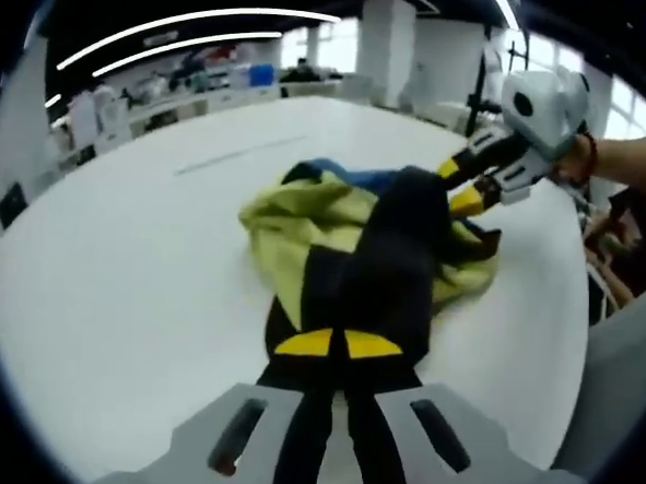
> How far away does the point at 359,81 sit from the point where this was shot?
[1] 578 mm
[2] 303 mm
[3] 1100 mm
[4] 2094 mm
[4]
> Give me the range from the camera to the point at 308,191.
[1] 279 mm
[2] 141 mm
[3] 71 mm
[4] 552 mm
[2]
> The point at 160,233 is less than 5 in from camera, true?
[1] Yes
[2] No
[2]
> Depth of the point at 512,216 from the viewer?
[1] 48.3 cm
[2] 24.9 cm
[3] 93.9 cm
[2]
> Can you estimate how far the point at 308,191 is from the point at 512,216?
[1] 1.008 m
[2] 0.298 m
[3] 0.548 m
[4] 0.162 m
[2]
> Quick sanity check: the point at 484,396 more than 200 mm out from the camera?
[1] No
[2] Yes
[1]
